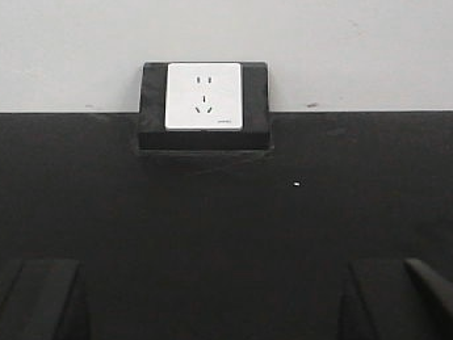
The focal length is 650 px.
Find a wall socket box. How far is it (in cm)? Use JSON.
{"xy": [198, 105], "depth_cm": 72.6}
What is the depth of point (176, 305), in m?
0.529
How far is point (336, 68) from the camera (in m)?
0.770
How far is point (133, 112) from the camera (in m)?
0.805
